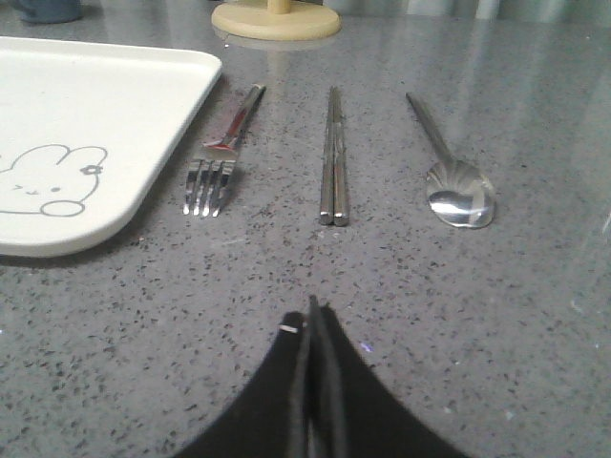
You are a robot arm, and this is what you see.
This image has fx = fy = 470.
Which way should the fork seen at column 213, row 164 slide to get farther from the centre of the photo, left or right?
left
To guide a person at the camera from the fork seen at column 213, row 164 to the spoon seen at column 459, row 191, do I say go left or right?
right
